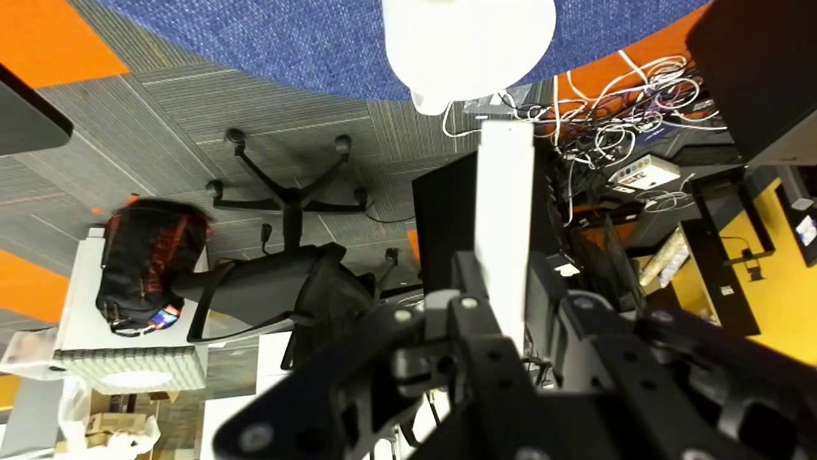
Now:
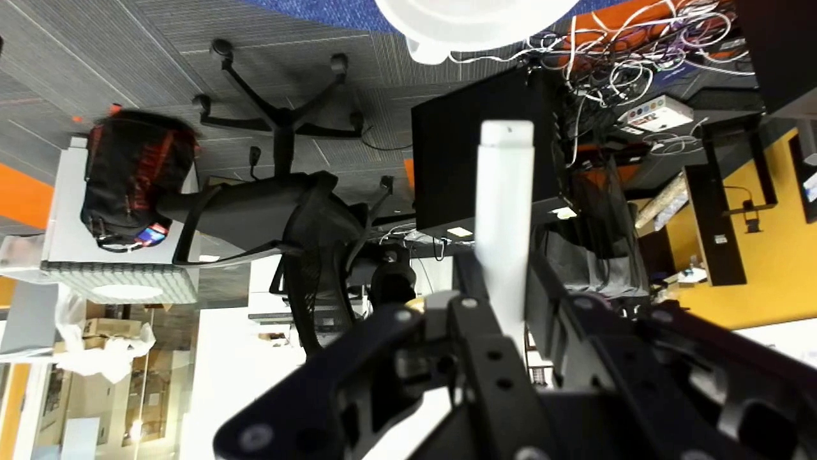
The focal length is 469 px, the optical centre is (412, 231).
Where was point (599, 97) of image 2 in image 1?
[587, 159]
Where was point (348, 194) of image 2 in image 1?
[355, 268]
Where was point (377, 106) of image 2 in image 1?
[380, 181]
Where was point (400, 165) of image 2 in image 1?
[404, 237]
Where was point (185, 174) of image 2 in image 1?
[197, 257]
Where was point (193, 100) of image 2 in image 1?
[206, 186]
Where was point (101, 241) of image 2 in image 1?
[114, 327]
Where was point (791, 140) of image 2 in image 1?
[777, 188]
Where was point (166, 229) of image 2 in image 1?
[178, 310]
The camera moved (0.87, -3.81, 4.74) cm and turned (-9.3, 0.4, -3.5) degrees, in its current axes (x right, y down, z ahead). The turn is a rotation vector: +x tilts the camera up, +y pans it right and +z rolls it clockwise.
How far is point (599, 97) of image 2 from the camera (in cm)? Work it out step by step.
In image 1: (587, 159)
Lens distortion: small
Corrected for the turn = (587, 159) rotated by (9.3, -0.4, 3.5) degrees = (596, 90)
Parallax in y = 90 − 97 = -7 px, too small to triangulate
Depth ≈ 176.4 cm
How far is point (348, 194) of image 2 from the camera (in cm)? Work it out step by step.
In image 1: (355, 268)
Lens distortion: small
Corrected for the turn = (355, 268) rotated by (9.3, -0.4, 3.5) degrees = (352, 188)
Parallax in y = 188 − 194 = -6 px, too small to triangulate
Depth ≈ 268.6 cm
